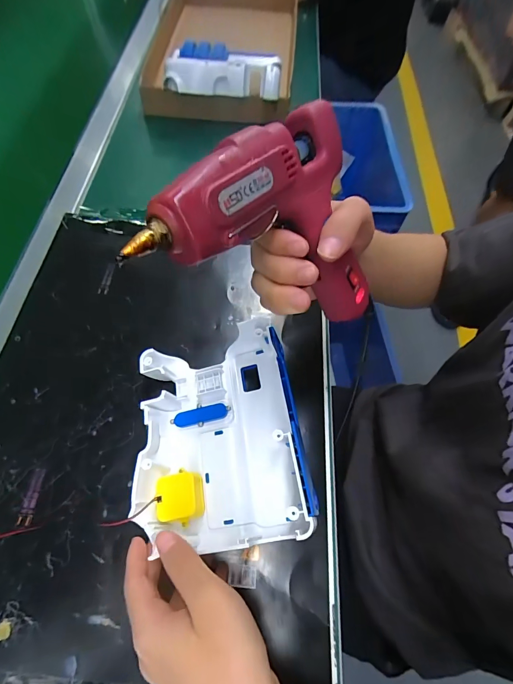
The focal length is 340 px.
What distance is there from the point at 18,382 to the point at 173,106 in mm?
485

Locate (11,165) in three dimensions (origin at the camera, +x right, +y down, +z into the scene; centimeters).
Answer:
(-76.2, -54.4, 103.2)

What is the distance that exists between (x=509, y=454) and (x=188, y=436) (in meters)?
0.254

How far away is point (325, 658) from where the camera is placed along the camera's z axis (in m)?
0.252

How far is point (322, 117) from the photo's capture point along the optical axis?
212 millimetres

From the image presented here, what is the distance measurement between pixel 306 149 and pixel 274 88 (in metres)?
0.414

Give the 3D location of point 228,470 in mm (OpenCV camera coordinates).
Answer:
(-27, 117, 298)

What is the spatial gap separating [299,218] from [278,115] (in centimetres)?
47.6

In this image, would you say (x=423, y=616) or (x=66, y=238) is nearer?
(x=423, y=616)

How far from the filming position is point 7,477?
297 mm

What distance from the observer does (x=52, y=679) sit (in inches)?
8.94

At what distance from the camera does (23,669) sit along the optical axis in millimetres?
230

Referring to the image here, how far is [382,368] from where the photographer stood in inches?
21.34

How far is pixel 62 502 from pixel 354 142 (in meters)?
1.103

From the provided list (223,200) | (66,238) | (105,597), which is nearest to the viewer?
(223,200)

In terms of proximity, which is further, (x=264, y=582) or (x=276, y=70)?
(x=276, y=70)

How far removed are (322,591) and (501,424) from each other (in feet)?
0.648

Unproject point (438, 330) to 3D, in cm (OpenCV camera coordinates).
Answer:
(33.6, -2.0, 64.3)

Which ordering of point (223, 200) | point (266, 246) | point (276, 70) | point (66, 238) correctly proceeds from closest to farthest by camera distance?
1. point (223, 200)
2. point (266, 246)
3. point (66, 238)
4. point (276, 70)

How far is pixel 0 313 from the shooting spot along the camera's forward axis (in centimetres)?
37.7

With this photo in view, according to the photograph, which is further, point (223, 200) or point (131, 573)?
point (131, 573)

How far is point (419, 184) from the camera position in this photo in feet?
5.806

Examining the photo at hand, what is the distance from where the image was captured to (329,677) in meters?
0.246
